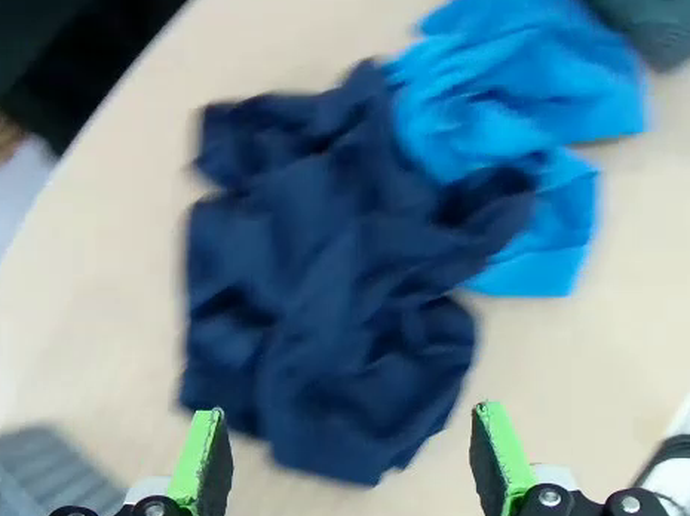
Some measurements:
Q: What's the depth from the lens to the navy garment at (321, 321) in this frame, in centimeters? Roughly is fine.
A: Somewhere near 35 cm.
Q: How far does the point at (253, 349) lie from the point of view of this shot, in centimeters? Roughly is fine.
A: It's 36 cm away.
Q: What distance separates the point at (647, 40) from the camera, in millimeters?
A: It's 399 mm away.
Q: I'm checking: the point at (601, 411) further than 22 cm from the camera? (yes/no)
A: yes
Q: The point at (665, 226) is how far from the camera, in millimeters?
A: That's 423 mm.
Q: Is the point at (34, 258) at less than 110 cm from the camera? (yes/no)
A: yes
